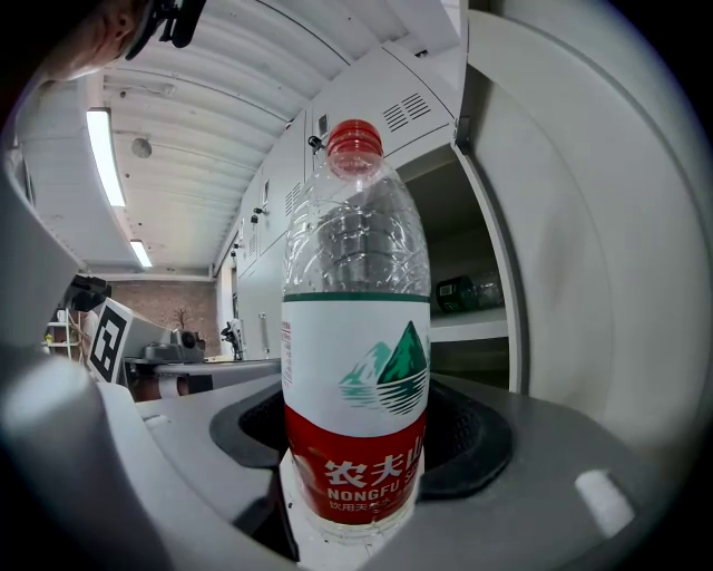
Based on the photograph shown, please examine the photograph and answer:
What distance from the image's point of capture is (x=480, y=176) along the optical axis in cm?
12.8

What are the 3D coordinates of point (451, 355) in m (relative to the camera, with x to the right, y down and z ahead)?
(0.307, 0.217, 0.483)

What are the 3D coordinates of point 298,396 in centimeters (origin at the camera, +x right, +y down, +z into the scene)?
(-2.3, 4.3, 5.8)

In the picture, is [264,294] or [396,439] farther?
[264,294]

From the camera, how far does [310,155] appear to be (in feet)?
1.054

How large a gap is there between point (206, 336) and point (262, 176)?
15.960ft

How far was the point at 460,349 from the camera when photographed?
18.41 inches

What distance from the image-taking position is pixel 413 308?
6.4cm

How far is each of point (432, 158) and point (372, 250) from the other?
203 mm

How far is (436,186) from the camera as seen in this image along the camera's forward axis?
0.809 feet

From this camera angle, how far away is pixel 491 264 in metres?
0.413

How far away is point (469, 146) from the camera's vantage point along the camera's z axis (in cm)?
13.1

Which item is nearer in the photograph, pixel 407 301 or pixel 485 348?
pixel 407 301

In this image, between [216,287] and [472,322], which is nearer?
[472,322]

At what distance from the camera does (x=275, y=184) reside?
434mm

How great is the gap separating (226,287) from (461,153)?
14.627 ft

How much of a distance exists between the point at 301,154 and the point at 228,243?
3301 millimetres

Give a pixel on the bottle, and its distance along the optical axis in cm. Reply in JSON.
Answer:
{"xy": [357, 369], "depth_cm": 5.3}
